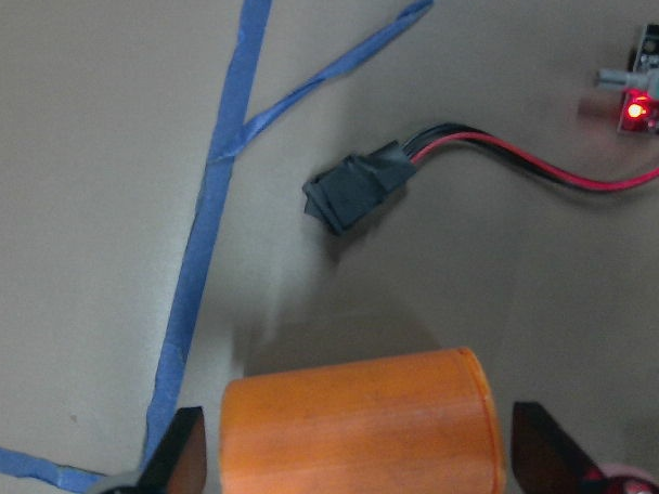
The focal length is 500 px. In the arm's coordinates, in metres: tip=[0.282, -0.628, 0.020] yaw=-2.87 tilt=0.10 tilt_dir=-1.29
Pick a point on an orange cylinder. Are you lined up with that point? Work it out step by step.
Orange cylinder: at (361, 418)
Spot straight below the gripper: (354, 416)
Offset right in the picture ~ 0.000 m
Offset up in the picture ~ 0.005 m
Picture right, in the arm's axes = (cos(yaw), sin(yaw)) = (cos(-2.87), sin(-2.87)) = (-0.963, -0.268)
Picture up, in the arm's axes = (-sin(yaw), cos(yaw)) = (0.268, -0.963)
Move = offset right * picture right + offset up * picture up = 0.000 * (-0.963, -0.268) + 0.005 * (0.268, -0.963) = (0.001, -0.005) m
Target = tip + move = (0.282, -0.628) + (0.001, -0.005) = (0.283, -0.633) m
Distance to move = sqrt(0.001**2 + (-0.005)**2) = 0.005 m
Lined up (within 0.02 m)? 0.005 < 0.02, so yes
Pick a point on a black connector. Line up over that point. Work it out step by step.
Black connector: at (356, 191)
Spot straight below the gripper: (354, 416)
Offset right in the picture ~ 0.001 m
Offset up in the picture ~ 0.072 m
Picture right, in the arm's axes = (cos(yaw), sin(yaw)) = (cos(-2.87), sin(-2.87)) = (-0.963, -0.268)
Picture up, in the arm's axes = (-sin(yaw), cos(yaw)) = (0.268, -0.963)
Move = offset right * picture right + offset up * picture up = 0.001 * (-0.963, -0.268) + 0.072 * (0.268, -0.963) = (0.018, -0.070) m
Target = tip + move = (0.282, -0.628) + (0.018, -0.070) = (0.300, -0.698) m
Distance to move = sqrt(0.018**2 + (-0.070)**2) = 0.072 m
Lined up already (within 0.02 m)? 0.072 >= 0.02, so no
